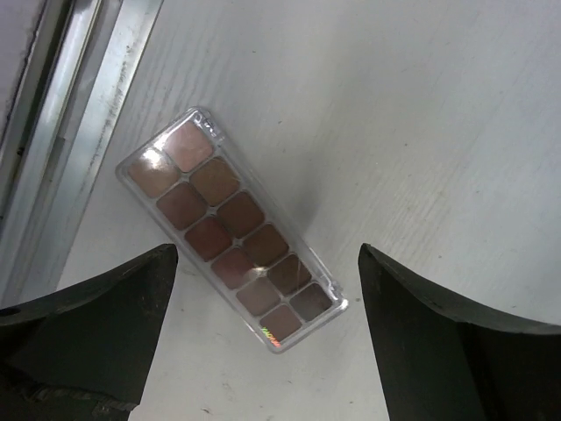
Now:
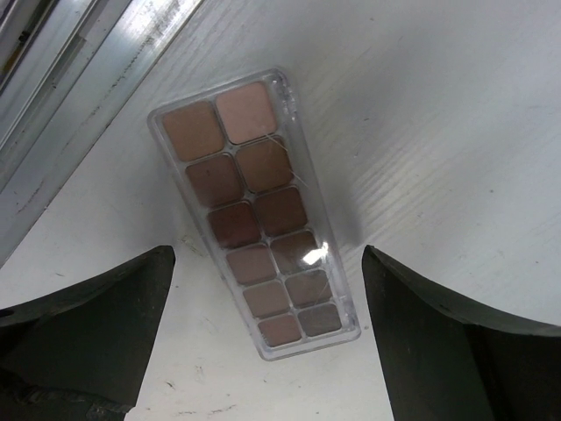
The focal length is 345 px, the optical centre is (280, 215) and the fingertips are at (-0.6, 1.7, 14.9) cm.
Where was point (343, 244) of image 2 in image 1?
[303, 227]
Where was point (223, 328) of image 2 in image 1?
[235, 338]
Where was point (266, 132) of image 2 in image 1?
[207, 155]
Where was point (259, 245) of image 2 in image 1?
[233, 248]
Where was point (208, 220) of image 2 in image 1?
[186, 240]
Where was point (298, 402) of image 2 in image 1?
[326, 393]
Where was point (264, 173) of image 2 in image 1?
[216, 187]
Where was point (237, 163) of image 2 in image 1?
[193, 187]
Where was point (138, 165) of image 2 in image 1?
[121, 213]
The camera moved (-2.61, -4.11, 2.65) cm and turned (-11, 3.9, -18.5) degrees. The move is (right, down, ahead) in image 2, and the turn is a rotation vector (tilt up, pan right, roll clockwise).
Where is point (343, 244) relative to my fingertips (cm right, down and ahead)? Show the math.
In image 1: (303, 227)
Lens distortion: small
Without the rotation = (303, 227) rotated by (11, -3.9, 18.5) degrees = (286, 164)
Disparity in y = 164 − 244 = -80 px
Pixels from centre = 164 − 215 = -51 px
Depth = (focal length × move down − pixels from centre × move ahead) ÷ disparity = (345 × (-4.11) − (-51) × 2.65) ÷ (-80) = (-1417.95 − (-135.15)) ÷ (-80) = -1282.8 ÷ (-80) = 16.0 cm
Right of the camera = (x − centre x) × depth ÷ focal length = (343 − 280) × 16.0 ÷ 345 = 2.9 cm
Down from the camera = (y − centre y) × depth ÷ focal length = (244 − 215) × 16.0 ÷ 345 = 1.3 cm
Offset = (right, down, depth) − fingertips = (2.9, 1.3, 16.0) − (-0.6, 1.7, 14.9) = (3.5, -0.4, 1.1) cm
Between the fingers? maybe
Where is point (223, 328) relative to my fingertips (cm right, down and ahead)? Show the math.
In image 1: (235, 338)
Lens distortion: small
Without the rotation = (235, 338) rotated by (11, -3.9, 18.5) degrees = (188, 246)
Disparity in y = 246 − 328 = -82 px
Pixels from centre = 246 − 215 = 31 px
Depth = (focal length × move down − pixels from centre × move ahead) ÷ disparity = (345 × (-4.11) − 31 × 2.65) ÷ (-82) = (-1417.95 − 82.15) ÷ (-82) = -1500.1 ÷ (-82) = 18.3 cm
Right of the camera = (x − centre x) × depth ÷ focal length = (223 − 280) × 18.3 ÷ 345 = -3.0 cm
Down from the camera = (y − centre y) × depth ÷ focal length = (328 − 215) × 18.3 ÷ 345 = 6.0 cm
Offset = (right, down, depth) − fingertips = (-3.0, 6.0, 18.3) − (-0.6, 1.7, 14.9) = (-2.4, 4.3, 3.4) cm
Between the fingers? no
